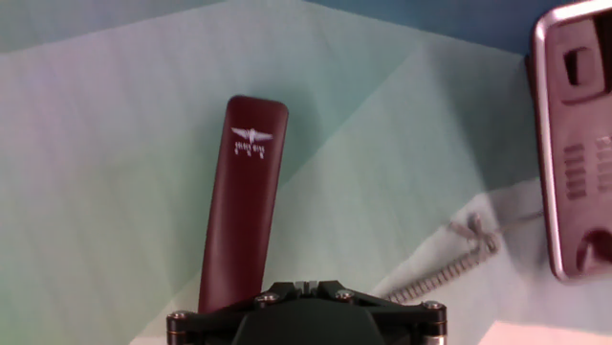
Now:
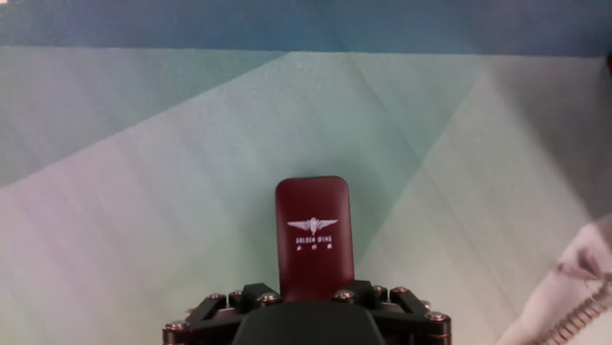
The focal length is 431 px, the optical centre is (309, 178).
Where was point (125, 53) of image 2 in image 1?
out of view
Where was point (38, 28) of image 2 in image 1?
out of view
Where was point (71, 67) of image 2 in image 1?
out of view
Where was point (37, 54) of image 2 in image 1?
out of view
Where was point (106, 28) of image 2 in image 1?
out of view
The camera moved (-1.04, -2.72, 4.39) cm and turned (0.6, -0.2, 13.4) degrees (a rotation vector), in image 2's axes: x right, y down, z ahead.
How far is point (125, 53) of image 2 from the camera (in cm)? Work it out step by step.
Match in image 1: out of view, so can't triangulate
Depth ≈ 29.2 cm
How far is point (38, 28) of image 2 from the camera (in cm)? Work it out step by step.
Match in image 1: out of view, so can't triangulate
Depth ≈ 28.9 cm
